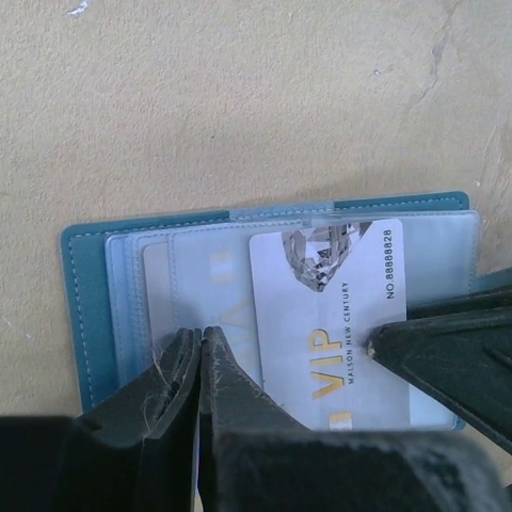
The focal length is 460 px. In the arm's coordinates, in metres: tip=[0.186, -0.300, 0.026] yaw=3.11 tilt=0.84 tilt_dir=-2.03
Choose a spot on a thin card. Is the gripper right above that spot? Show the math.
Thin card: pixel (326, 271)
Going straight down, the gripper lands at: (182, 326)
Gap right in the image ≈ 0.045 m
Gap up in the image ≈ 0.020 m
Image right, in the arm's axes = (cos(yaw), sin(yaw)) = (cos(3.11), sin(3.11)) = (-1.000, 0.032)
Image up, in the arm's axes = (-sin(yaw), cos(yaw)) = (-0.032, -1.000)
Move = gap right × image right + gap up × image up = 0.045 × (-1.000, 0.032) + 0.020 × (-0.032, -1.000) = (-0.046, -0.019) m
Goal = tip + move = (0.186, -0.300) + (-0.046, -0.019) = (0.140, -0.319) m
Distance to move = √((-0.046)² + (-0.019)²) = 0.050 m
Lined up (within 0.02 m)? 0.050 ≥ 0.02, so no
